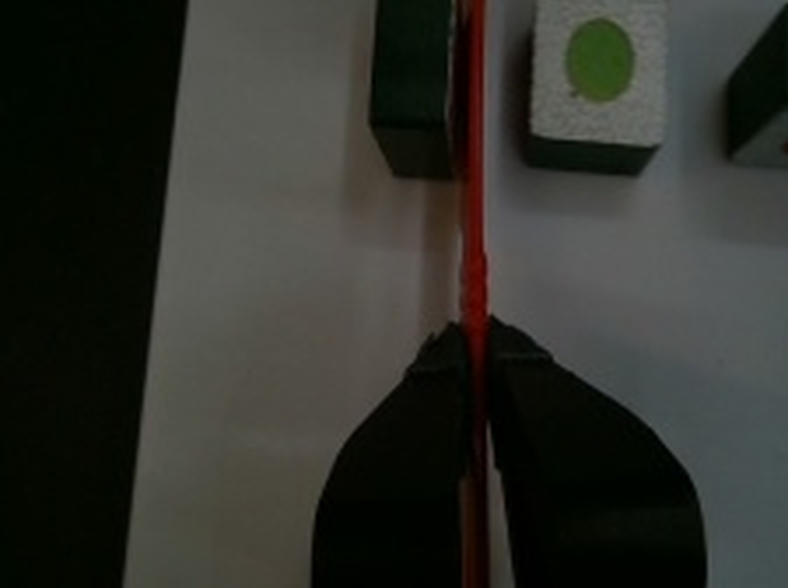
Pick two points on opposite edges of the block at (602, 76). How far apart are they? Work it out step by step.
Actual span ≈ 3.3 cm
Endpoints: (534, 72), (664, 80)
Span in the image = √((664 - 534)² + (80 - 72)²) = 130 px
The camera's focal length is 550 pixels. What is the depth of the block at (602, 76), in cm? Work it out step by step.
Depth = focal length × actual span / span in the image = 550 × 3.3 / 130 = 14.0 cm
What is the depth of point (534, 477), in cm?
8.2
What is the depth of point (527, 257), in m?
0.165
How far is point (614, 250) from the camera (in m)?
0.164
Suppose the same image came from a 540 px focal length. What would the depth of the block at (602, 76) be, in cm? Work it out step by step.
Depth = focal length × actual span / span in the image = 540 × 3.3 / 130 = 13.7 cm
